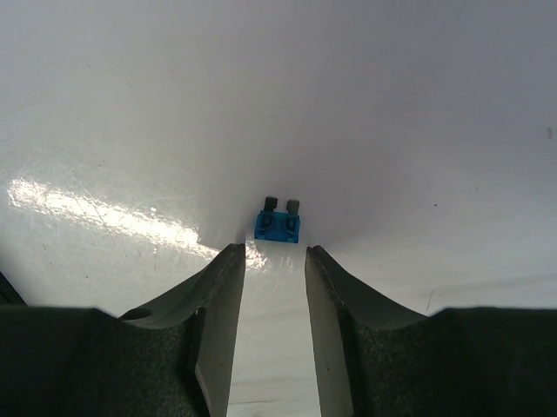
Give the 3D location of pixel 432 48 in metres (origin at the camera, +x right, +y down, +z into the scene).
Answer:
(0.052, -0.056, 0.116)

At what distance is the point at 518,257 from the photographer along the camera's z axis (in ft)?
0.519

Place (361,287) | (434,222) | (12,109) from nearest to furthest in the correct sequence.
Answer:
1. (361,287)
2. (12,109)
3. (434,222)

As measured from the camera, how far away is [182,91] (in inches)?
4.64

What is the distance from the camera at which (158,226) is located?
0.461ft

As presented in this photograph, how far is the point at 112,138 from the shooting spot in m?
0.123

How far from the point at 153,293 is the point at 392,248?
0.360 feet

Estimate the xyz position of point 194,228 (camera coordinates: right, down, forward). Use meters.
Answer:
(-0.036, 0.007, 0.142)

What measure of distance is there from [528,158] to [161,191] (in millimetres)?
147

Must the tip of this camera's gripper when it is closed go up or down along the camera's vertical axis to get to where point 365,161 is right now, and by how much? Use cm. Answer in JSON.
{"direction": "up", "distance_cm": 3.7}

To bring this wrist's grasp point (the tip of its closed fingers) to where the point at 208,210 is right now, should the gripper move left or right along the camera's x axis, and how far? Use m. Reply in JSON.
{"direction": "left", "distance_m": 0.024}

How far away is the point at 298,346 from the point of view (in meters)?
0.176

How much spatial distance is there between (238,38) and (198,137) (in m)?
0.037

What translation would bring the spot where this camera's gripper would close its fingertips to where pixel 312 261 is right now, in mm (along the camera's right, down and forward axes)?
(17, 0, -26)

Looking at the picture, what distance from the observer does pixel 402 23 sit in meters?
0.112

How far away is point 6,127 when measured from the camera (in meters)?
0.119

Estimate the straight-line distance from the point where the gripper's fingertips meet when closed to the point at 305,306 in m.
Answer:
0.036

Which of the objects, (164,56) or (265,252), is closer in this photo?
(164,56)

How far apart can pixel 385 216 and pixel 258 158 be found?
59 mm

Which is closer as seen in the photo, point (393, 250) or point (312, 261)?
point (312, 261)

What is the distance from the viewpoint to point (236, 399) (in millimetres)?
192

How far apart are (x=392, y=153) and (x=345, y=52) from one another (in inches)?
1.64

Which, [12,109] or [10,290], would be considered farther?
[10,290]

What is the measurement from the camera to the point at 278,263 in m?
0.152

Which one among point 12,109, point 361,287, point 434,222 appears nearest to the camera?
point 361,287

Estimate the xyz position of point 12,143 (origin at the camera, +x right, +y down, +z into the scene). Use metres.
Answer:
(-0.097, -0.024, 0.122)

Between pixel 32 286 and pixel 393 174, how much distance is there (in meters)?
0.162
